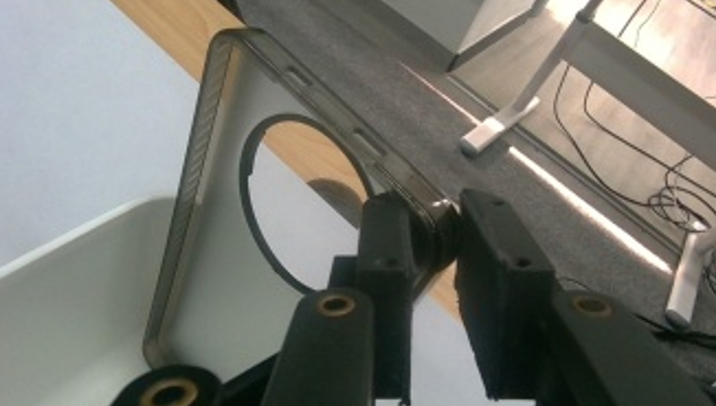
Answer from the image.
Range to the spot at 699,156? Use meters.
1.38 metres.
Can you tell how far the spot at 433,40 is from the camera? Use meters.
1.65 metres.
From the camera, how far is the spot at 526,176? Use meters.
1.47 metres.
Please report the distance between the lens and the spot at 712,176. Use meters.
1.85 metres.
